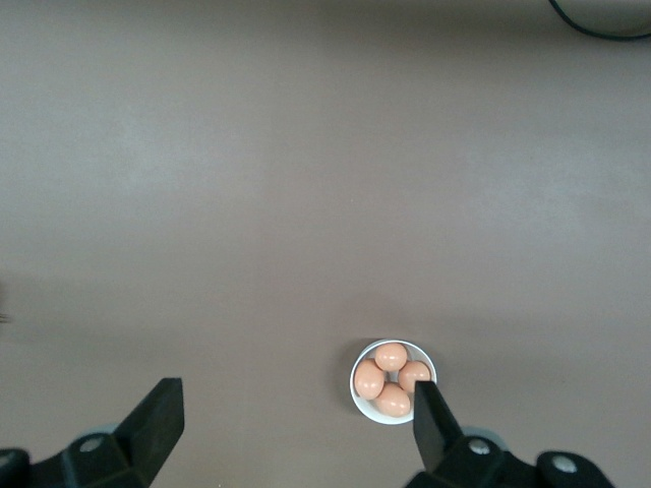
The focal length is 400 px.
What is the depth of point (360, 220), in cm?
55.9
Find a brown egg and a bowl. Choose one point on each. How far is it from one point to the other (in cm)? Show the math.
Brown egg: pixel (414, 371), depth ≈ 53.2 cm
Bowl: pixel (367, 407), depth ≈ 53.8 cm
Gap in the image plane ≈ 8.1 cm
Depth gap = 53.8 - 53.2 = 0.6 cm
Straight-line distance = √(gap in the image plane² + depth gap²) = √(8.1² + 0.6²) = 8.1 cm
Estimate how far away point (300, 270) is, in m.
0.563
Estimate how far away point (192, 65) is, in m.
0.540
